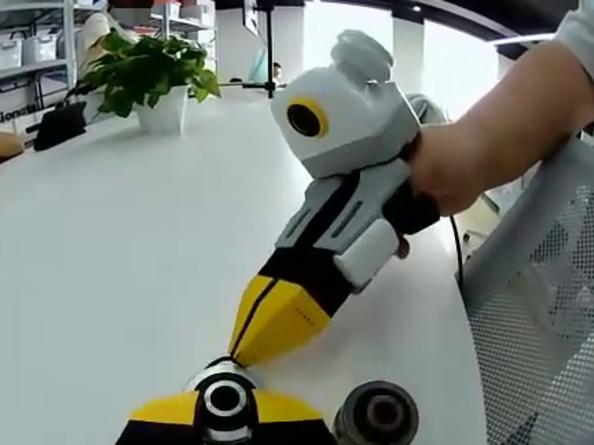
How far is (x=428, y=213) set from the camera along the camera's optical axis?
0.598ft

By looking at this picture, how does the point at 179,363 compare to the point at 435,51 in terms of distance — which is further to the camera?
the point at 435,51

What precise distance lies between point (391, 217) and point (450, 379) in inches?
4.48

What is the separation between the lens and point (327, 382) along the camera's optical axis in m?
0.14

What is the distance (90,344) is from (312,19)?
5646 millimetres

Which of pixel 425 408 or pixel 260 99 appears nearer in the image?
pixel 425 408

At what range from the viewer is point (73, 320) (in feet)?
0.50

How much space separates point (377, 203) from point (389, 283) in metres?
0.11

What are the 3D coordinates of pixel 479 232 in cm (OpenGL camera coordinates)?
(154.8, -2.6, -211.4)

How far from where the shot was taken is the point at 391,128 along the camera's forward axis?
0.472ft

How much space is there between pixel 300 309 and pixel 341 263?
0.03 meters

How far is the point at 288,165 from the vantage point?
470 millimetres

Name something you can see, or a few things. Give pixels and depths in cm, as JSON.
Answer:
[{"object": "half-hidden metal wheel", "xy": [226, 398], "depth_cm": 11.2}]

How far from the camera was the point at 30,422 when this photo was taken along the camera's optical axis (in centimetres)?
7.9

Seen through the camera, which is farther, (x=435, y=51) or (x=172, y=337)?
(x=435, y=51)

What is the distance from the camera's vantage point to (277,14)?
4.38 m

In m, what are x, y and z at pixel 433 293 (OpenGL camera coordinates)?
(0.119, -0.055, -0.225)

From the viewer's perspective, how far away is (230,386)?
113mm
